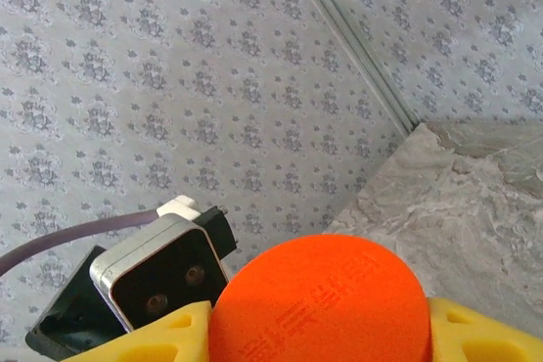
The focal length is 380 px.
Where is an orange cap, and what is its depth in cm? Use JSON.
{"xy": [320, 327], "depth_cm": 7.9}
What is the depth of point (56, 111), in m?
0.598
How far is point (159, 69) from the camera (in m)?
0.657
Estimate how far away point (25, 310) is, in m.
0.616
